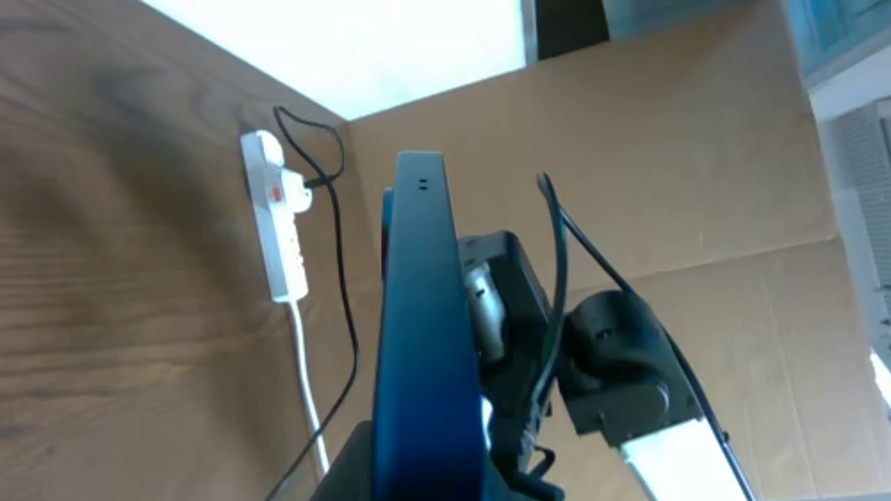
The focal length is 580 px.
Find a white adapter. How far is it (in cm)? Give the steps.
Position in the image: (282, 197)
Opposite edges: (267, 132), (302, 296)
Span in pixels = sqrt((302 - 267)**2 + (296 - 132)**2) = 168 px
Actual span ~ 20.4 cm
Distance from the camera = focal length * actual span / span in pixels = 580 * 20.4 / 168 = 70.4 cm
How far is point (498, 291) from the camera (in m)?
0.333
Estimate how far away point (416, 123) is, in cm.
106.5
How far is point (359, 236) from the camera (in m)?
1.033
